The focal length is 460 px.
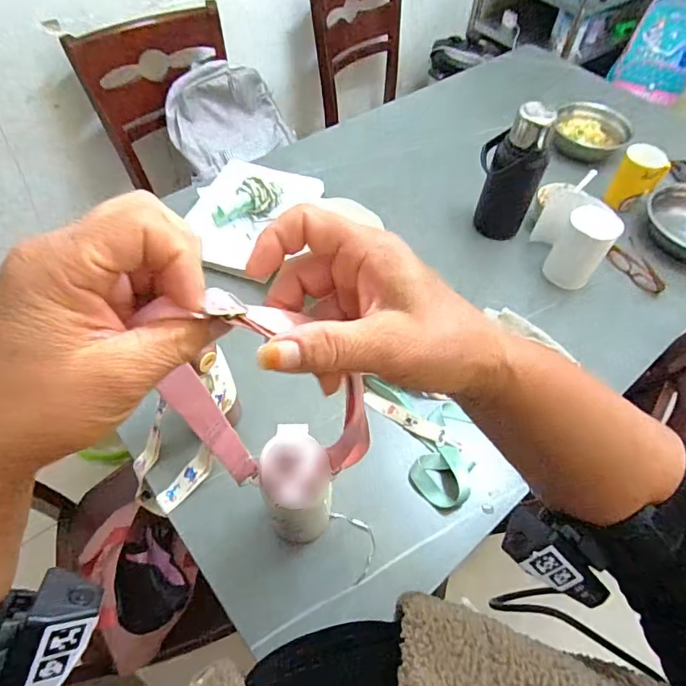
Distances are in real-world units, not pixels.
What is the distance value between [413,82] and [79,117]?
3.852 feet

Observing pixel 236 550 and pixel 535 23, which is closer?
pixel 236 550

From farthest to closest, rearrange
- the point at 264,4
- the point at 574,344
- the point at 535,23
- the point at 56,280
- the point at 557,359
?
1. the point at 535,23
2. the point at 264,4
3. the point at 574,344
4. the point at 557,359
5. the point at 56,280

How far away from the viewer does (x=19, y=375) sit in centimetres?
16.7

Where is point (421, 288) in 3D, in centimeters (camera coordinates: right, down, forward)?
(3.7, -2.6, 21.7)

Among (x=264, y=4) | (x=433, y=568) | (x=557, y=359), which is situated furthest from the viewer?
(x=264, y=4)

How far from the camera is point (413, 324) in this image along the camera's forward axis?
0.680ft

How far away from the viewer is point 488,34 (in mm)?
1766

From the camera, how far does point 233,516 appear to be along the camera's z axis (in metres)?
0.614

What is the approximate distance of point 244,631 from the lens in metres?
0.546

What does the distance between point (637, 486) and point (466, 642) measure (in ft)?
0.399

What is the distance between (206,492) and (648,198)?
3.168ft

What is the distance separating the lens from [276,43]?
1499 mm

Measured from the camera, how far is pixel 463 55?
63.52 inches

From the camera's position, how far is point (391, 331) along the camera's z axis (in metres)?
0.204

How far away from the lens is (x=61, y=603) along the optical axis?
0.218 meters

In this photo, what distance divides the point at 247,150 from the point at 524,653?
4.558ft

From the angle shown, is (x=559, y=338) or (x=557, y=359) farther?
(x=559, y=338)

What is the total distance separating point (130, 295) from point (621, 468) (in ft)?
0.867

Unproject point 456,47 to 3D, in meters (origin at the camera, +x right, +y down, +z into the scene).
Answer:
(0.398, -1.029, 1.600)

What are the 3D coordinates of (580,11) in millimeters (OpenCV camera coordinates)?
(751, -1044, 1444)

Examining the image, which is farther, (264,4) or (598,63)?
(598,63)

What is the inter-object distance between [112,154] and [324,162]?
744 mm
